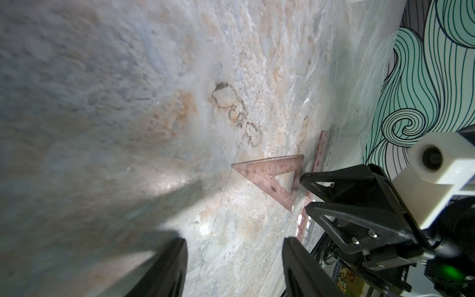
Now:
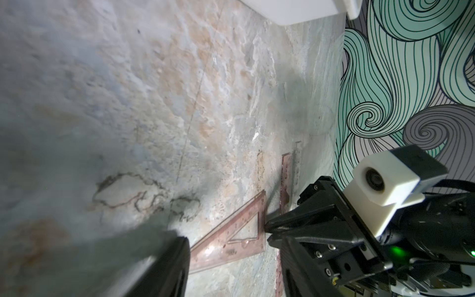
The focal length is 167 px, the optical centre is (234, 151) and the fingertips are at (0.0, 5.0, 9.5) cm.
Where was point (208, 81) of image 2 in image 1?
[286, 35]
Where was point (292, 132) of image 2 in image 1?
[333, 113]
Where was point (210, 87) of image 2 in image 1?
[286, 41]
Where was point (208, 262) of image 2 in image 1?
[258, 182]
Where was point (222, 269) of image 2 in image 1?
[263, 204]
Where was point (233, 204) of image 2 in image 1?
[280, 153]
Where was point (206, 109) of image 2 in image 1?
[281, 58]
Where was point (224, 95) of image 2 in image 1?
[293, 52]
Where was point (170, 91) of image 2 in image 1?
[263, 33]
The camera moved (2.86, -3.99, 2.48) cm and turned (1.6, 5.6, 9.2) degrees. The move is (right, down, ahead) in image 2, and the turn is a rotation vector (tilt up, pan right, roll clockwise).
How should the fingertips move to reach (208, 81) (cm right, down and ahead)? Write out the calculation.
Same point in image 1: (286, 35)
Lens distortion: small
With the camera's turn undone = (286, 35) rotated by (-1.6, -5.6, -9.2) degrees = (250, 39)
Parallax in x = 250 - 208 = 42 px
Pixels from centre = 250 - 234 = 16 px
Depth = (focal length · move right - pixels from centre · move ahead) / parallax = (167 · 2.86 - 16 · 2.48) / 42 = (477.62 - 39.68) / 42 = 437.94 / 42 = 10.4 cm
Right of the camera ≈ -1.6 cm
Down from the camera ≈ -4.1 cm
Offset = (right, down, depth) - fingertips = (-1.6, -4.1, 10.4) - (0.0, 5.0, 9.5) = (-1.6, -9.1, 0.9) cm
Between the fingers? no
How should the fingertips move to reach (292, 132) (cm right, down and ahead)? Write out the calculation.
Same point in image 1: (333, 113)
Lens distortion: small
With the camera's turn undone = (333, 113) rotated by (-1.6, -5.6, -9.2) degrees = (305, 106)
Parallax in y = 106 - 132 = -26 px
Pixels from centre = 106 - 151 = -45 px
Depth = (focal length · move down - pixels from centre · move ahead) / parallax = (167 · (-3.99) - (-45) · 2.48) / (-26) = (-666.33 - (-111.6)) / (-26) = -554.73 / (-26) = 21.3 cm
Right of the camera ≈ 7.5 cm
Down from the camera ≈ -2.3 cm
Offset = (right, down, depth) - fingertips = (7.5, -2.3, 21.3) - (0.0, 5.0, 9.5) = (7.5, -7.3, 11.8) cm
Between the fingers? no
